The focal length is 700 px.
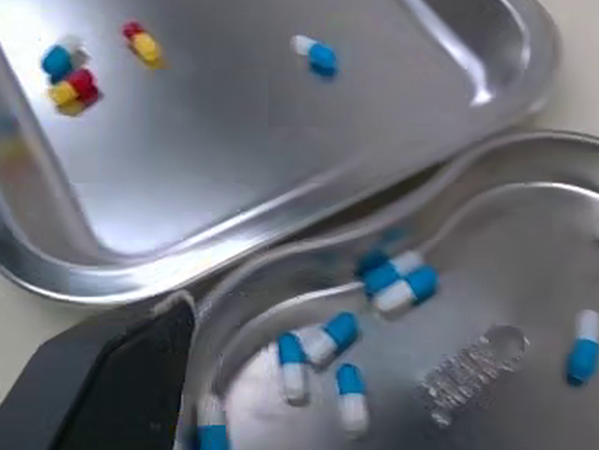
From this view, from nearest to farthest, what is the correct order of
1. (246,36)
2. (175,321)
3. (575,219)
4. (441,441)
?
(175,321)
(441,441)
(575,219)
(246,36)

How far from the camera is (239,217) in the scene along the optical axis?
241mm

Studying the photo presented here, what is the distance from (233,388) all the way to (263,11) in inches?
6.59

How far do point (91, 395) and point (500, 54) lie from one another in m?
0.232

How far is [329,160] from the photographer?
254 mm

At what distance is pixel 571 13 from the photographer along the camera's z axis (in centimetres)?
28.7

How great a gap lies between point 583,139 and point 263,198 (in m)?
0.111

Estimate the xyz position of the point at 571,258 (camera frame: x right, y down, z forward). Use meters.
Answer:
(0.089, 0.011, 0.220)

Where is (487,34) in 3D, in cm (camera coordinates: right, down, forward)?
(7.3, -7.4, 26.9)

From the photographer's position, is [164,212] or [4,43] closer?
[164,212]

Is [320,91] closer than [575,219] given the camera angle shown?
No

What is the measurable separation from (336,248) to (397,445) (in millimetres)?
61

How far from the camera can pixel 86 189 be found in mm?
253

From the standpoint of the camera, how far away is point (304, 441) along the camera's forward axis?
0.634ft

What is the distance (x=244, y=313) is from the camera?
0.209 metres

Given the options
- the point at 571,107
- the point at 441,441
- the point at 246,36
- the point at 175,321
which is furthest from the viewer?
the point at 246,36

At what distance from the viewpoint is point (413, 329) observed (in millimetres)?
211

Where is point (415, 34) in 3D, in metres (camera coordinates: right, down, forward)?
(0.048, -0.078, 0.287)

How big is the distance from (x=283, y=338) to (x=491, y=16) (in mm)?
151

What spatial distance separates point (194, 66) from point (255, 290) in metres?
0.114

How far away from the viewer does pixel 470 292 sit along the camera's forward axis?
217 mm

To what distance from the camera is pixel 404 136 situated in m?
0.257

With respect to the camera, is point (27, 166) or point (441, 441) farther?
point (27, 166)
